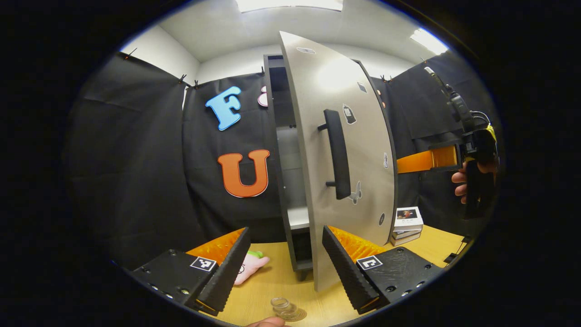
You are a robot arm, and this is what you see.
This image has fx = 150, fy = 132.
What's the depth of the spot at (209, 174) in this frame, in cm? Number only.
76.1
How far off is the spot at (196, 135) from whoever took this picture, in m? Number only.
0.773
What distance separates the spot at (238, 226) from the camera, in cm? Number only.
75.6
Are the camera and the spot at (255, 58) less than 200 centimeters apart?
yes
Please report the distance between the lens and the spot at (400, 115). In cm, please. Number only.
86.4
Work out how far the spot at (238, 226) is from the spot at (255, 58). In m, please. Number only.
1.486
